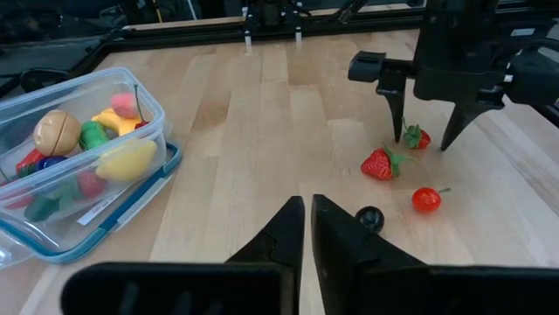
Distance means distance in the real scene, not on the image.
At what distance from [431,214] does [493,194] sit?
0.070 metres

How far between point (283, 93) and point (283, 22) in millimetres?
242

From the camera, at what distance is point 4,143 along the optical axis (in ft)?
1.053

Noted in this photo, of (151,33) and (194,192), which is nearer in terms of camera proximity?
(194,192)

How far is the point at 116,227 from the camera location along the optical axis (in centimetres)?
27.1

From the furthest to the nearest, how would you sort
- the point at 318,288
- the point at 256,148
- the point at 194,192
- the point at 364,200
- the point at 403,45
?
the point at 403,45, the point at 256,148, the point at 194,192, the point at 364,200, the point at 318,288

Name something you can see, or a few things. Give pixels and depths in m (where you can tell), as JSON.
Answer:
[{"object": "red cherry tomato", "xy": [426, 200], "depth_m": 0.257}, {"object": "larger strawberry", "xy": [378, 164], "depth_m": 0.291}, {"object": "dark ball", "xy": [369, 218]}]

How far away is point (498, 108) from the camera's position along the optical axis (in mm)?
261

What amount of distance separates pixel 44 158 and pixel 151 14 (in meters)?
2.376

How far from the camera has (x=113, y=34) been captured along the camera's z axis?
2.110ft

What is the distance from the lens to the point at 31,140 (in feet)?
1.117

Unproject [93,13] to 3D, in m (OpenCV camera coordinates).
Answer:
(-1.727, -1.343, 2.565)

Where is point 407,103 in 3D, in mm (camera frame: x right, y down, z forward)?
(177, -80, 398)

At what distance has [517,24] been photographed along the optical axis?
1.940 feet

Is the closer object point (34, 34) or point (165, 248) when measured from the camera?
point (165, 248)

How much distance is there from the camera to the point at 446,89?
0.241 m

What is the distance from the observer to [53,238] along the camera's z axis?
0.866 feet

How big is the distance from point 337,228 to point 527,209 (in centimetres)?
28.5
